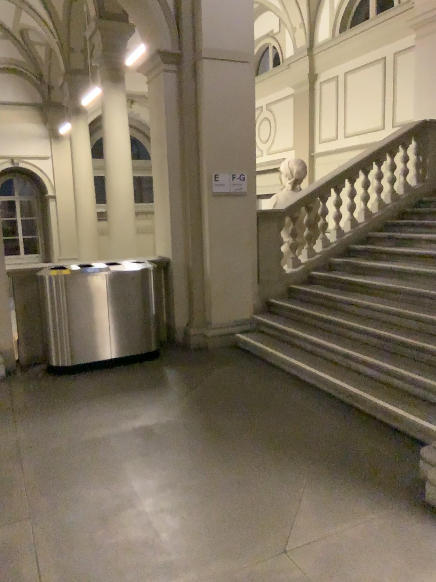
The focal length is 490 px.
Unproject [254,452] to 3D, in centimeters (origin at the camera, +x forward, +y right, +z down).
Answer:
(308, 24, 106)

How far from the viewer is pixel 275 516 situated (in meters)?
2.43

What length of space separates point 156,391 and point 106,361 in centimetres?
95

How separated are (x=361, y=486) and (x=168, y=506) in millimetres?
1056

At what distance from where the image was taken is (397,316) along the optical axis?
4531mm

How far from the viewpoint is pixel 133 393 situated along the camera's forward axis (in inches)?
163

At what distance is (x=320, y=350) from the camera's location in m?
4.63

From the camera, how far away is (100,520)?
96.0 inches

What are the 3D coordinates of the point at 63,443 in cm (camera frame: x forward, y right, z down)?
(326, -103, 106)

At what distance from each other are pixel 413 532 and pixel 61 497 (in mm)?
1810

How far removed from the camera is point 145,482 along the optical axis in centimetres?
278

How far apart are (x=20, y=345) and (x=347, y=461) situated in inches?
138

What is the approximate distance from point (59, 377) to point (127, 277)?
115cm

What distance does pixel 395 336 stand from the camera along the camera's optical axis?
4191 millimetres

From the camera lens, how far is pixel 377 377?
386 centimetres

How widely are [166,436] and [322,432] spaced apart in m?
1.07

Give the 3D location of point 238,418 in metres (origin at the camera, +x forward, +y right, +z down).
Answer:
(3.59, 0.16, 0.99)

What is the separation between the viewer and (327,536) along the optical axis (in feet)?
7.46
